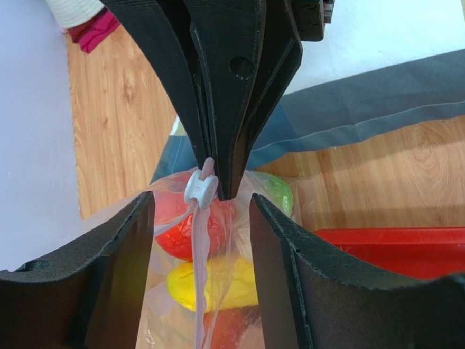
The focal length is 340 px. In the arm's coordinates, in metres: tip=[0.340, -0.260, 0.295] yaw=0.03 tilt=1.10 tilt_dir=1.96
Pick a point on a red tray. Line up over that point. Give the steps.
Red tray: at (464, 257)
Where the gripper would land: (202, 205)
Gap right in the picture ≈ 0.101 m
Gap up in the picture ≈ -0.049 m
Picture right, in the arm's axes = (cos(yaw), sin(yaw)) = (cos(0.03), sin(0.03)) = (1.000, 0.030)
Picture up, in the arm's axes = (-sin(yaw), cos(yaw)) = (-0.030, 1.000)
Move = gap right × picture right + gap up × picture up = 0.101 × (1.000, 0.030) + (-0.049) × (-0.030, 1.000) = (0.102, -0.046) m
Target = tip + move = (0.340, -0.260) + (0.102, -0.046) = (0.442, -0.306) m
Distance to move = √(0.102² + (-0.046)²) = 0.112 m
Lined up to begin with (within 0.02 m)? 0.112 ≥ 0.02, so no
